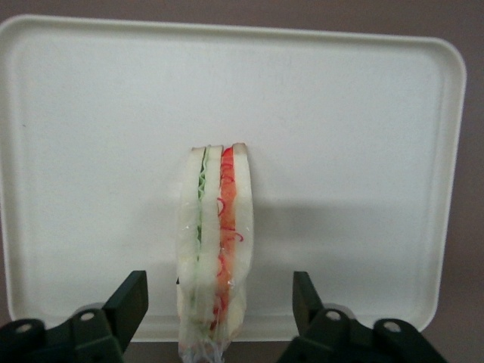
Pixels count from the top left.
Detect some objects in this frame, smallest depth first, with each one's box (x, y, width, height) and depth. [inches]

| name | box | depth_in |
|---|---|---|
| wrapped sandwich | [177, 144, 76, 219] | 7.1 |
| white plastic tray | [0, 16, 466, 325] | 9.7 |

